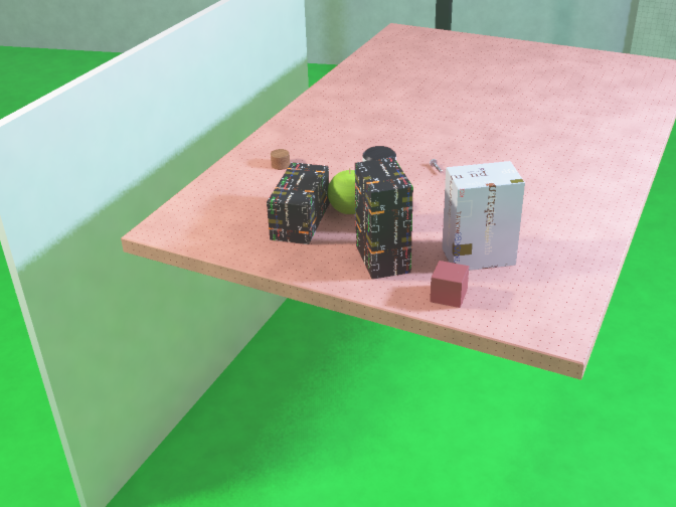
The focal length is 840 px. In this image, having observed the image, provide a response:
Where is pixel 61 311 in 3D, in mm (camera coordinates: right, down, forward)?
(-553, 116, 1676)

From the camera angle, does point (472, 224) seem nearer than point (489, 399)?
Yes

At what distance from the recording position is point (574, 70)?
189.7cm

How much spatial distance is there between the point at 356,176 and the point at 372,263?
131 mm

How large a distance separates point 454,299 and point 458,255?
88 mm

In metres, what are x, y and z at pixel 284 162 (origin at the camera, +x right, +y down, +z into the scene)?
(-0.099, -0.167, 1.541)

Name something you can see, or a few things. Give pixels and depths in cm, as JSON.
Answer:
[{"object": "cylinder", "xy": [280, 159], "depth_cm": 153.5}, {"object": "box", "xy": [482, 214], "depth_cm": 121.4}, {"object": "block", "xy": [449, 284], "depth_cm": 117.6}]

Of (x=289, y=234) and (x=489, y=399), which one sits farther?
(x=489, y=399)

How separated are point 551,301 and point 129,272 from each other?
39.59 inches

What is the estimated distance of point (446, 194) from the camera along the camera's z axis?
1254 millimetres

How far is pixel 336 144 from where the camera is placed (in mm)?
1628

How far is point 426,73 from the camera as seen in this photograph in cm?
190.7

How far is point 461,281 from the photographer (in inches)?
46.08

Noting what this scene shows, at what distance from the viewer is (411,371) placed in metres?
2.332

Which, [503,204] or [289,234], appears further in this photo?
[289,234]

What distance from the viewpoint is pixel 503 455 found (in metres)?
2.072

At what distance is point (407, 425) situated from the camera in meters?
2.165

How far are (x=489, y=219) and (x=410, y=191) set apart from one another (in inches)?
5.04
